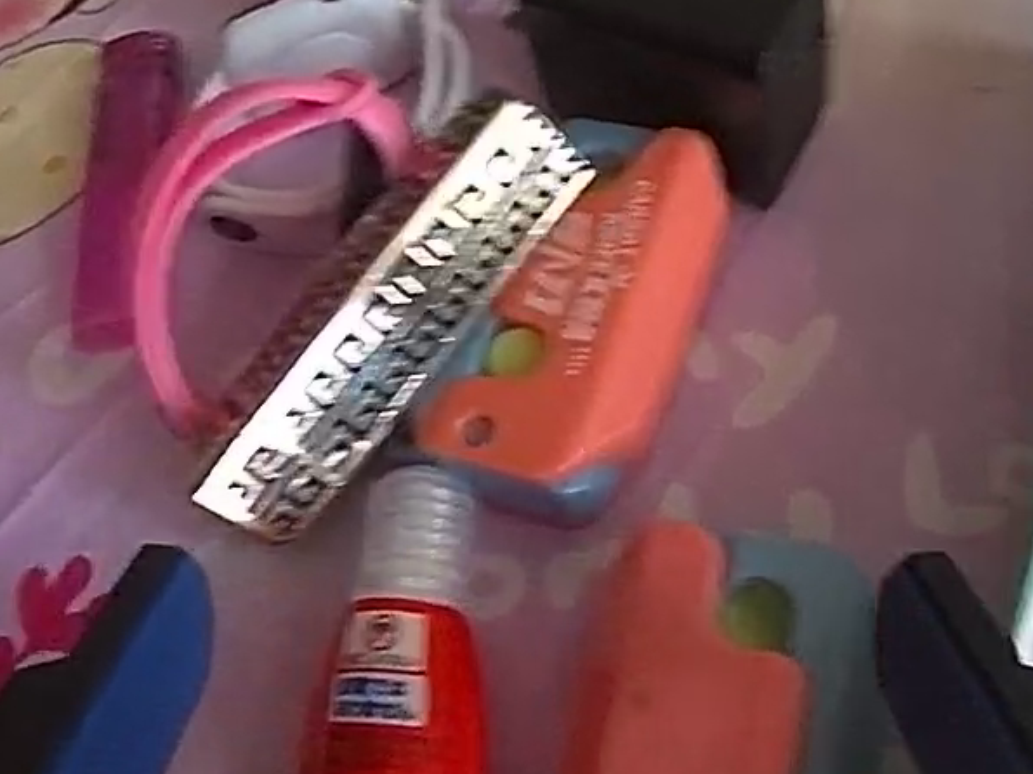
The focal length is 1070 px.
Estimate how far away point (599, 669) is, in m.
0.14
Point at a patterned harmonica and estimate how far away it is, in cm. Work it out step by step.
Location: (394, 335)
Edge pixels: (226, 519), (547, 116)
Span in pixels = √((547 − 226)² + (519 − 116)²) = 515 px
Real span ≈ 8.0 cm
Distance = focal length × real span / span in pixels = 1070 × 8.0 / 515 = 16.6 cm
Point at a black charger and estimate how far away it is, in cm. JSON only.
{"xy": [672, 40], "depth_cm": 17.4}
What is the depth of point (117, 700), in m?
0.09
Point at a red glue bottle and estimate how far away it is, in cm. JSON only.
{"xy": [386, 769], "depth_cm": 13.3}
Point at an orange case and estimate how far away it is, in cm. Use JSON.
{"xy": [603, 335], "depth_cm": 16.5}
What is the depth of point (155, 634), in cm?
9.6
